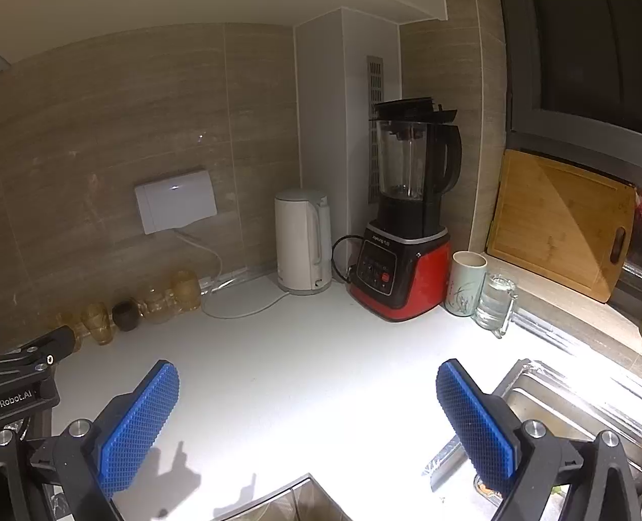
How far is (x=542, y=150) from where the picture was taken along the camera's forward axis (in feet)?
2.04

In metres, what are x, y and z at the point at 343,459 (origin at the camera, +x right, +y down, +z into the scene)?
(0.036, 0.292, 0.393)

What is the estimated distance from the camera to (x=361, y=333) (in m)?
0.67

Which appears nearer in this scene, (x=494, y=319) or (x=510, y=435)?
(x=510, y=435)

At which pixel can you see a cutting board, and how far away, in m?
(561, 230), 0.618 m

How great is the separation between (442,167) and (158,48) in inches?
27.13

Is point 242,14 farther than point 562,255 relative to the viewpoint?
No

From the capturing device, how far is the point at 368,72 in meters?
0.67

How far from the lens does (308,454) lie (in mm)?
402

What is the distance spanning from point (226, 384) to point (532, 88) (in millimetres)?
981

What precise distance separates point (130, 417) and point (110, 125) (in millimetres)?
714

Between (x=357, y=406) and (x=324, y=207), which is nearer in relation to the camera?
(x=357, y=406)

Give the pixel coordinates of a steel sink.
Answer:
(575, 412)

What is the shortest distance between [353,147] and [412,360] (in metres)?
0.51

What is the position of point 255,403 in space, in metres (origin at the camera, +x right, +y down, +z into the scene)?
(-0.113, 0.248, 0.495)

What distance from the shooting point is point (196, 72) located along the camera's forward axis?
0.61 m

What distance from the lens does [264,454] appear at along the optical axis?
1.313ft

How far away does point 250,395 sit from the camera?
1.671 ft

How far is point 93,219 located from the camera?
1.909 feet

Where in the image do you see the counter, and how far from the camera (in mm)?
(307, 347), 628 mm
